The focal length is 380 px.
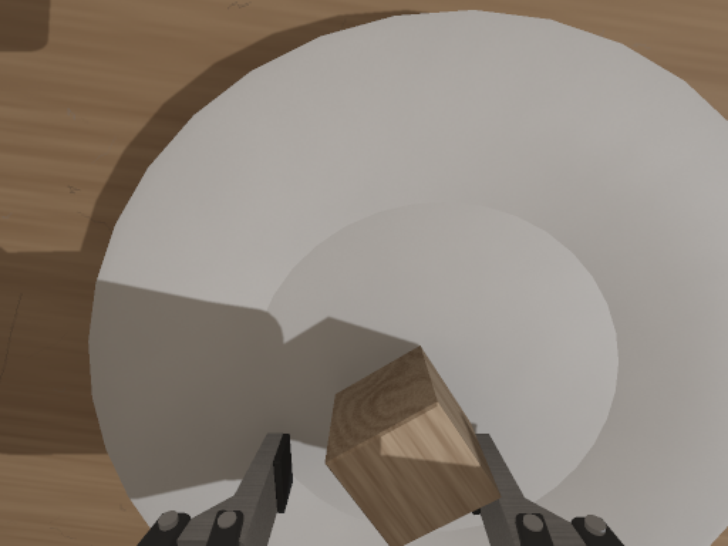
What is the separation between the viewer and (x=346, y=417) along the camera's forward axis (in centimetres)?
11.3

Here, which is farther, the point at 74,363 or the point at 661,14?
the point at 74,363

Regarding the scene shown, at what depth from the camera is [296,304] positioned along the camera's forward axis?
124 millimetres

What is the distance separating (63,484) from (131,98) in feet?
0.478

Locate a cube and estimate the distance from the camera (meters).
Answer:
[407,451], 0.097 meters

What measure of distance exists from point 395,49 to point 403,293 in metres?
0.069

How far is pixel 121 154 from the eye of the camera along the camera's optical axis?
0.117 m

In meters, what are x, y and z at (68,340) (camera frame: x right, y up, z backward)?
(-0.103, -0.024, -0.132)

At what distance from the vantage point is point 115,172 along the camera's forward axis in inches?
4.66

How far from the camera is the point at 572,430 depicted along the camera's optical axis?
0.134 m

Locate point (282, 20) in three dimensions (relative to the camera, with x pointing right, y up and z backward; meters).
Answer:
(-0.023, 0.072, -0.108)

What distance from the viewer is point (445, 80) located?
0.099 m

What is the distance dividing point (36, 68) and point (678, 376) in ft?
0.717

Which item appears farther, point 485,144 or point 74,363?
point 74,363

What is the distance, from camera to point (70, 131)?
0.380 ft

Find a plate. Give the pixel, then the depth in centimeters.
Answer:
(445,243), 11.9 centimeters

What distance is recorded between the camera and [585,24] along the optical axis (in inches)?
4.22
